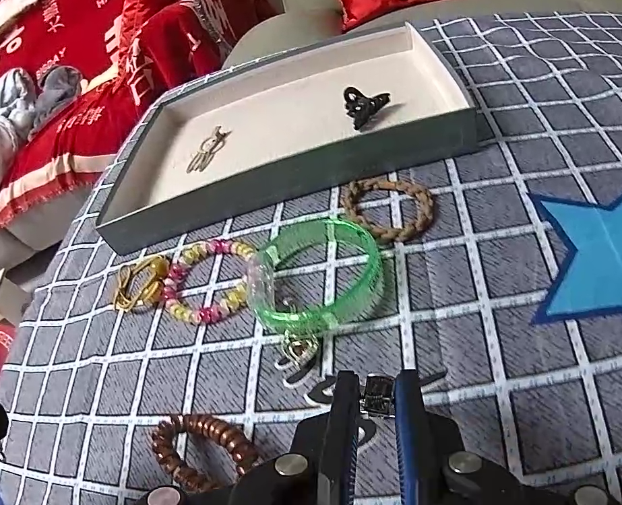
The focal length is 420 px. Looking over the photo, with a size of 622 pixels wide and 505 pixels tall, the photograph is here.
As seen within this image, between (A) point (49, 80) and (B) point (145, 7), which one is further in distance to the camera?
(A) point (49, 80)

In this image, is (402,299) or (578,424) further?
(402,299)

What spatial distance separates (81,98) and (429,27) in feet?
4.21

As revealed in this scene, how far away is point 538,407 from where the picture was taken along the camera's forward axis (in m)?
0.14

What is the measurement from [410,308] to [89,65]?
5.515ft

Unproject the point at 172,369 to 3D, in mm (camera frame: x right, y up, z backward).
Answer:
(-81, -65, -223)

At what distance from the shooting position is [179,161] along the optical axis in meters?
0.38

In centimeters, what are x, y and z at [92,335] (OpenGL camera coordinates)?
(-16.2, -5.7, -27.0)

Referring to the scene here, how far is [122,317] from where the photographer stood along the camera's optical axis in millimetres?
270

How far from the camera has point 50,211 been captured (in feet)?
3.86

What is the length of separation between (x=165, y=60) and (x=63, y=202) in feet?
1.97

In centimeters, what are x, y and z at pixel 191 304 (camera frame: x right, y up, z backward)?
(-7.5, -3.1, -25.1)

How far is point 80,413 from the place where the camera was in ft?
0.74

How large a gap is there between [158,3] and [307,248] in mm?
1095

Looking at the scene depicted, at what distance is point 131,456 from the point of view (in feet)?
0.64

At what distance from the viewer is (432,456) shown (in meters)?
0.07

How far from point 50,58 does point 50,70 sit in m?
0.05

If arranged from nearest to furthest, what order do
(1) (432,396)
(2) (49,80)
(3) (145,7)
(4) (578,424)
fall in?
(4) (578,424) < (1) (432,396) < (3) (145,7) < (2) (49,80)

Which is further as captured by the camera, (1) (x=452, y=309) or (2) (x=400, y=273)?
(2) (x=400, y=273)

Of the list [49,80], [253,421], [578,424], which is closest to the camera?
[578,424]

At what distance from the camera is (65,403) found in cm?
24.1

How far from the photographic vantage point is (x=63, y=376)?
0.849 ft

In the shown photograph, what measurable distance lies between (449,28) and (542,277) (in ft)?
1.19
